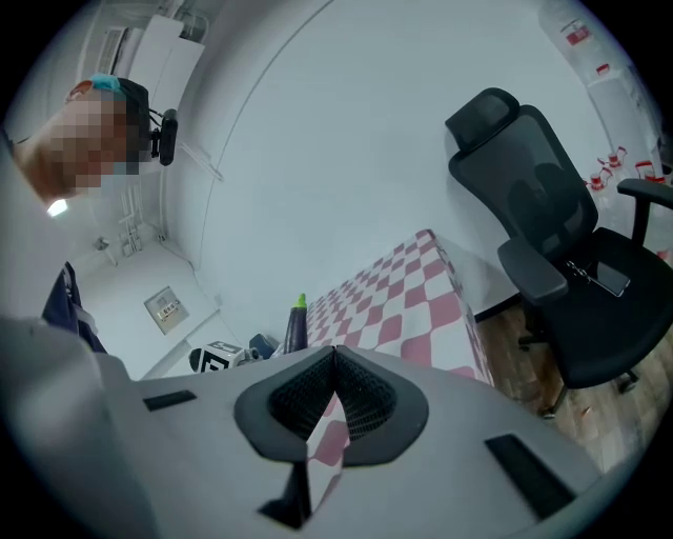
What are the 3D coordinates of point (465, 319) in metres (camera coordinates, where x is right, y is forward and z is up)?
(0.249, 0.251, -0.102)

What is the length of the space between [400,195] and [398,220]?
4.98 inches

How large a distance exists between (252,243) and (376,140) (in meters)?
1.149

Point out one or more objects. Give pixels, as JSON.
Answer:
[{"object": "eggplant", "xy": [297, 324]}]

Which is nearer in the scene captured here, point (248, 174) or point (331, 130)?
point (331, 130)

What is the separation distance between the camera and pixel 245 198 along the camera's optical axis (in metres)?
1.048

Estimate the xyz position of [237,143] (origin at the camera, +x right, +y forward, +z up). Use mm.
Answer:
(-720, 862, 890)

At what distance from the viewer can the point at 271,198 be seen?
968mm

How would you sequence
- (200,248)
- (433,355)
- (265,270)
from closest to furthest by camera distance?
(433,355) < (265,270) < (200,248)

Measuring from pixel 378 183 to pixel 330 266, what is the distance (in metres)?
0.579

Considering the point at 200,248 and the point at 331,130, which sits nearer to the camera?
the point at 331,130

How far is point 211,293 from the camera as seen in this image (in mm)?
2053

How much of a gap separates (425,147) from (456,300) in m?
0.685

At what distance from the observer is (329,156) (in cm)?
73.2

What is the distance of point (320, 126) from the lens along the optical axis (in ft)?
2.193

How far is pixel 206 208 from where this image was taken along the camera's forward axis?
1.286m

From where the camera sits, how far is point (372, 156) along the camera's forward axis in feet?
2.181

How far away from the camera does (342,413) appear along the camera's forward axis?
0.827ft
